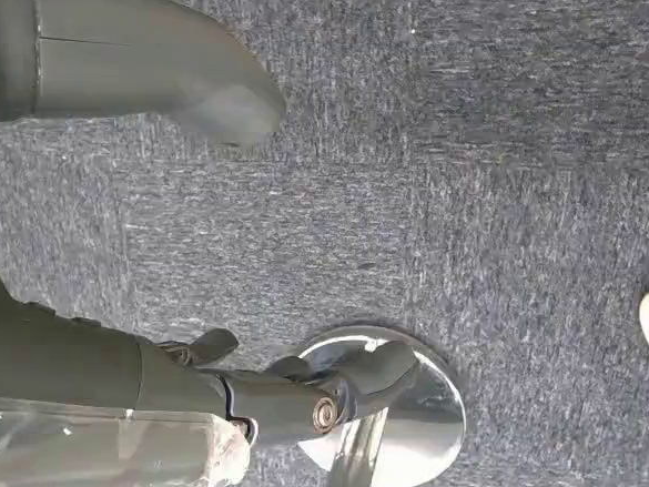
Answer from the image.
How much distance separates the camera from point (558, 480)?
(a) 31 inches (b) 52 inches (c) 18 inches

a

How far back from the lens is point (579, 100)?
(a) 44 inches (b) 23 inches

b

What's the z-distance of point (13, 158) from the camera?
(a) 49 inches (b) 77 inches (c) 32 inches

c

